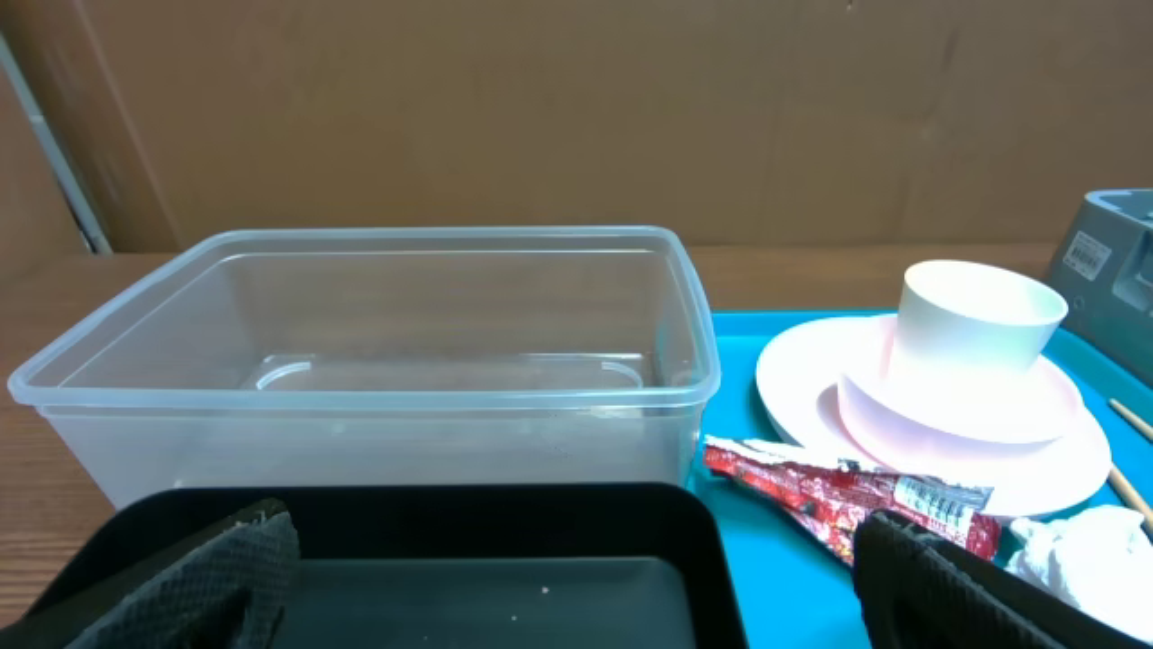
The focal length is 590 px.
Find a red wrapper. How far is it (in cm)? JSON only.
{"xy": [826, 489], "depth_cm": 28.1}
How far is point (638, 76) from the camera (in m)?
0.531
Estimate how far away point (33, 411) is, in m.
0.393
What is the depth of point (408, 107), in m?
0.556
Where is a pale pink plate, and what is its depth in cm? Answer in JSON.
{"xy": [1051, 478], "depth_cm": 28.9}
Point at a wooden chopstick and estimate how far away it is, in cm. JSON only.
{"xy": [1119, 480], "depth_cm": 30.9}
